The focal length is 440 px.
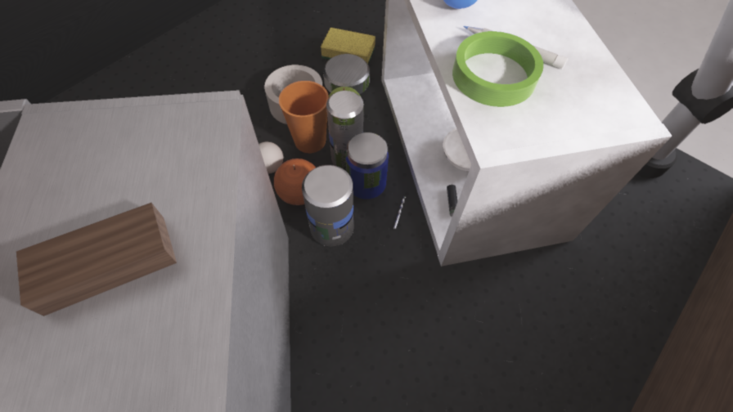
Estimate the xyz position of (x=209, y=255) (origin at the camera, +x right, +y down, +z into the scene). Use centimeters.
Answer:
(-11.6, 3.6, 32.0)

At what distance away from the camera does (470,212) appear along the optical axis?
0.504 meters

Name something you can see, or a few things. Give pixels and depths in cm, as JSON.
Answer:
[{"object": "sponge", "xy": [348, 44], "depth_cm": 83.7}, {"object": "battery", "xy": [451, 198], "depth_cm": 66.0}, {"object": "can", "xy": [344, 123], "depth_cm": 61.8}, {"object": "jar", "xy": [367, 164], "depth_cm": 61.2}]

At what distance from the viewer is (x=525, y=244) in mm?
630

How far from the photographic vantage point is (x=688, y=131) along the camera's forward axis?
0.638 m

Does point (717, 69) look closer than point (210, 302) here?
No

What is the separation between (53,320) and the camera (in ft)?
0.966

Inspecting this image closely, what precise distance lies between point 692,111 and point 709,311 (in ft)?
0.893

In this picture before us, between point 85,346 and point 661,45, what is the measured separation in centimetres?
281.5

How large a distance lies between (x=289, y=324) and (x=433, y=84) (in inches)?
19.52

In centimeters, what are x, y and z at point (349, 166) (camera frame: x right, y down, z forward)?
(-2.4, -5.8, 63.2)

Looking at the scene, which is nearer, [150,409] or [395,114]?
[150,409]

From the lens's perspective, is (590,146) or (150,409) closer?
(150,409)

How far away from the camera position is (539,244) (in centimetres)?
64.5

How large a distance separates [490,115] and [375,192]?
255 millimetres

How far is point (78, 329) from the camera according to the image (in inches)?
11.48

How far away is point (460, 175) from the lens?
69.9cm

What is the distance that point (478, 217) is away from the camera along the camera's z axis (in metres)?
0.520
